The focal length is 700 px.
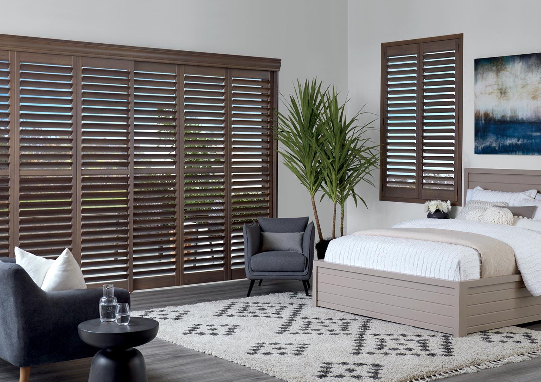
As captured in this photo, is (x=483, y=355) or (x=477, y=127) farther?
(x=477, y=127)

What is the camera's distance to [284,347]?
4508 millimetres

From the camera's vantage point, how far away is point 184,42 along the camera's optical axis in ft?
22.4

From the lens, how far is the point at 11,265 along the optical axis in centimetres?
349

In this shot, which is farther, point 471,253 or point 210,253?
point 210,253

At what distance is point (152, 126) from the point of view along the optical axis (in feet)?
21.7

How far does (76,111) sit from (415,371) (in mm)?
3768

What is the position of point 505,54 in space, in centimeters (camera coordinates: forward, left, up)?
(667, -224, 130)

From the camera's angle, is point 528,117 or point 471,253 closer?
point 471,253

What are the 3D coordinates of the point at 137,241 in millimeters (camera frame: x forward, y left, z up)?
(6529, 1237, -474)

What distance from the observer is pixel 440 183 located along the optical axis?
7.22 metres

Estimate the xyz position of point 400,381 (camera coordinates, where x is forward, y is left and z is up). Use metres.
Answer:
(3.81, -0.71, -1.03)

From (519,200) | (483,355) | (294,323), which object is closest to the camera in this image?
(483,355)

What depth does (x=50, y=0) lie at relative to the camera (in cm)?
605

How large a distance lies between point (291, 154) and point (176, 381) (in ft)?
12.3

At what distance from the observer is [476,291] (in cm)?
487

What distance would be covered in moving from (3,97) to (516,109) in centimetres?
458

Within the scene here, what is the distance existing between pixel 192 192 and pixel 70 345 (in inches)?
131

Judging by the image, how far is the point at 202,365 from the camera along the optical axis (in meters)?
4.15

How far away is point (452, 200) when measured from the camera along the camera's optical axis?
7121mm

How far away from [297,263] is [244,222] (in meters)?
1.35

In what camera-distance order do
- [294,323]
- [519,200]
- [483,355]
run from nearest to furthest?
[483,355], [294,323], [519,200]

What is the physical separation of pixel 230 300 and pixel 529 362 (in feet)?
8.91
